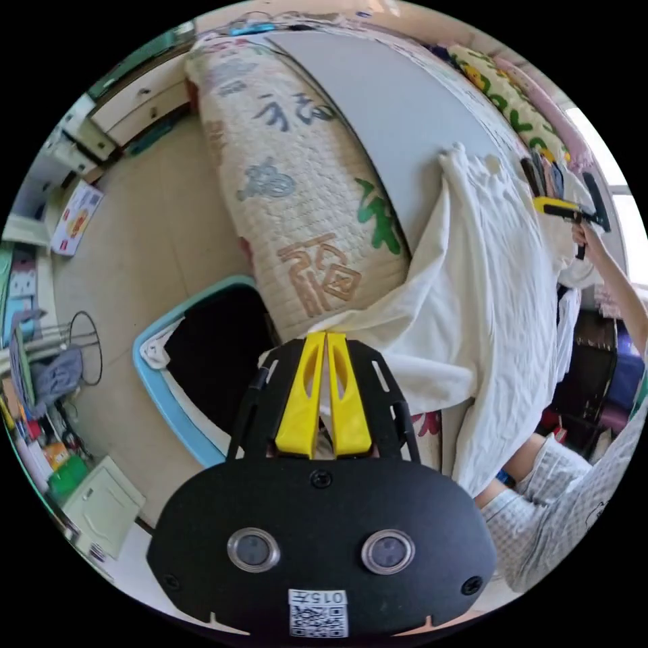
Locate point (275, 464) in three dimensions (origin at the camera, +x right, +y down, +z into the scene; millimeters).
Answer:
(-16, 41, 48)

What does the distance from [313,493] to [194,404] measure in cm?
46.0

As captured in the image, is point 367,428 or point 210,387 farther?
point 210,387

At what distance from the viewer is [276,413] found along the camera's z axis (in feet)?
0.231

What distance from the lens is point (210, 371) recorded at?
317 mm

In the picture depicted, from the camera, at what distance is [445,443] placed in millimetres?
222

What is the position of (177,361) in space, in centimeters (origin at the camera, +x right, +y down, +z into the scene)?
(-30.7, 6.2, 31.2)

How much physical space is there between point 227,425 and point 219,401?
0.063 m

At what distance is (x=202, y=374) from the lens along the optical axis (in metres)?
0.317

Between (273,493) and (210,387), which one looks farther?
(210,387)

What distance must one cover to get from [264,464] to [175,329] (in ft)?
1.261

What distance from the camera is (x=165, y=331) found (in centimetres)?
30.6

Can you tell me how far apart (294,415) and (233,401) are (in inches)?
12.79

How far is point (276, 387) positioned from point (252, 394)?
0.011m

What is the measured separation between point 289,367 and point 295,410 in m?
0.024

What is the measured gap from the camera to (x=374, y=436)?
63 millimetres

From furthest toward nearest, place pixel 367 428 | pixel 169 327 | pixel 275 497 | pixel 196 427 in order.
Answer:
pixel 196 427 → pixel 169 327 → pixel 367 428 → pixel 275 497

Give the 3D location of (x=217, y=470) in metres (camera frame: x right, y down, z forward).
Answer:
(-0.035, 0.045, 0.045)

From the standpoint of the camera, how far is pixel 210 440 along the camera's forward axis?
393mm

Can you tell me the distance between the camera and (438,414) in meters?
0.208

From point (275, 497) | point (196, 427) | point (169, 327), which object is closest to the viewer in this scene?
point (275, 497)

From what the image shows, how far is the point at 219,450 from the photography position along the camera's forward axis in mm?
399
